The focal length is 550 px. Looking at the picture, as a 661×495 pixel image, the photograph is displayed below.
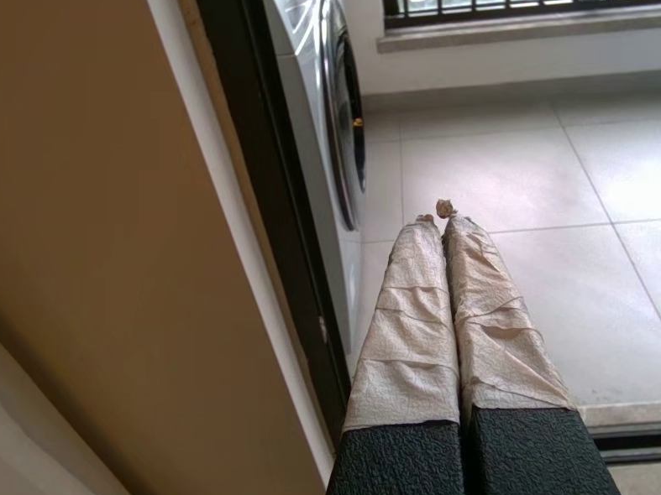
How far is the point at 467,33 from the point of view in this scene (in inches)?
77.43

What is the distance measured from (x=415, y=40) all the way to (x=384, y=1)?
7.83 inches

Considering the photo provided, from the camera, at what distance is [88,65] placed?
1.522ft

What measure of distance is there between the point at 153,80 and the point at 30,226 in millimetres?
226

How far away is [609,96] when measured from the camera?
74.46 inches

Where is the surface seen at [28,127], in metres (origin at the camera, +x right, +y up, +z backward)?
(-0.260, 0.105, -0.506)

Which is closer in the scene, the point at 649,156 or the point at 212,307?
the point at 212,307

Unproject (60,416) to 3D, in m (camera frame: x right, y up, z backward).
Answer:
(-0.358, -0.227, -0.758)

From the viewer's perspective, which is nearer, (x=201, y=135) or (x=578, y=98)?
(x=201, y=135)

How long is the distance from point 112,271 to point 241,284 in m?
0.139

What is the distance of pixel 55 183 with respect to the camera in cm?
54.5

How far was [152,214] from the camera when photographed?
560mm

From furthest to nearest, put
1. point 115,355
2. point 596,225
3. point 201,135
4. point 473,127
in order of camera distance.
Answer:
point 473,127
point 596,225
point 115,355
point 201,135

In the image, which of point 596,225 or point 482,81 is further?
point 482,81

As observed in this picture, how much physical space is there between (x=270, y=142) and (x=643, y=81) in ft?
6.270

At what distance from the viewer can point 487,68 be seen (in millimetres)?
2047

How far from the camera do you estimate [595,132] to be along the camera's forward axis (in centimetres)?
174.0

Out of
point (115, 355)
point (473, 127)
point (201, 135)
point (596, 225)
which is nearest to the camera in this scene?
point (201, 135)

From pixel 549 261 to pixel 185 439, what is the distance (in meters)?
0.980

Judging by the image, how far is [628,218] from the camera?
55.92 inches

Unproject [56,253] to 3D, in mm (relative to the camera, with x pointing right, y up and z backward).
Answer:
(-286, -7, -606)

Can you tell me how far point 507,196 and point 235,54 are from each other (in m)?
1.226

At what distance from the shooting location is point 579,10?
6.462 ft
